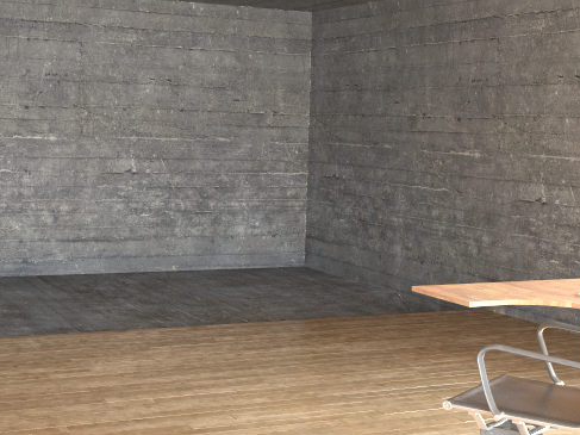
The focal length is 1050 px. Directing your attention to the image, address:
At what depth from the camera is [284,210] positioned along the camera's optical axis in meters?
10.7

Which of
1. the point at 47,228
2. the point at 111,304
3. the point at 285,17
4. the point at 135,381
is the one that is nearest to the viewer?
the point at 135,381

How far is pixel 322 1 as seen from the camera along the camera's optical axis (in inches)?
381

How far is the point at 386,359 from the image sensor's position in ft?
20.8

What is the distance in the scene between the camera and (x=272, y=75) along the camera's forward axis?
10488 mm

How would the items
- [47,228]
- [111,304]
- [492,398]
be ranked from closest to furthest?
[492,398] → [111,304] → [47,228]

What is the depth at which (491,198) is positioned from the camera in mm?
8089

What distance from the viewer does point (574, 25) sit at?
720 centimetres

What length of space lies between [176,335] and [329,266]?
3770 millimetres

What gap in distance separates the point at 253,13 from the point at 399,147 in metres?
2.23

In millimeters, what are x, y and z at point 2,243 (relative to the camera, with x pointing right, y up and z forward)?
(-2569, -230, 9451)

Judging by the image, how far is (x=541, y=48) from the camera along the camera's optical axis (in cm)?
751

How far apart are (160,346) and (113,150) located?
12.3 feet

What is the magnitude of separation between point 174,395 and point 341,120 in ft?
17.1

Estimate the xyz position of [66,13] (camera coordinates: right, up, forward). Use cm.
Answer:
(-206, 187, 948)

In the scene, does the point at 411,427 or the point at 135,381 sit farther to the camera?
the point at 135,381

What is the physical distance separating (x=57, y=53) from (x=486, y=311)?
14.6 feet

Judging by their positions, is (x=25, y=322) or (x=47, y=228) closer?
(x=25, y=322)

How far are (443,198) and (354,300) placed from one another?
1.12m

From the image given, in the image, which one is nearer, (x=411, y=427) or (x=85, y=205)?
(x=411, y=427)

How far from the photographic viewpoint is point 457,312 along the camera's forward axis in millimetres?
7976

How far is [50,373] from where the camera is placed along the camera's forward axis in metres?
5.69

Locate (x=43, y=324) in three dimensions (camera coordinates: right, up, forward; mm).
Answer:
(-1709, -734, 7391)
